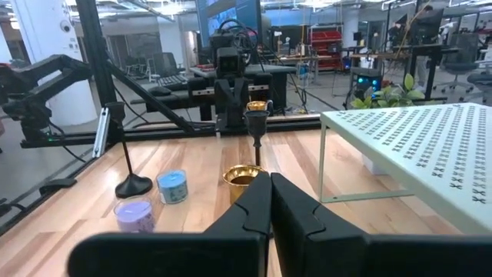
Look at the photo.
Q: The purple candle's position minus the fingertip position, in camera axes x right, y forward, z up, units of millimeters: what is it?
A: -175, 250, -81
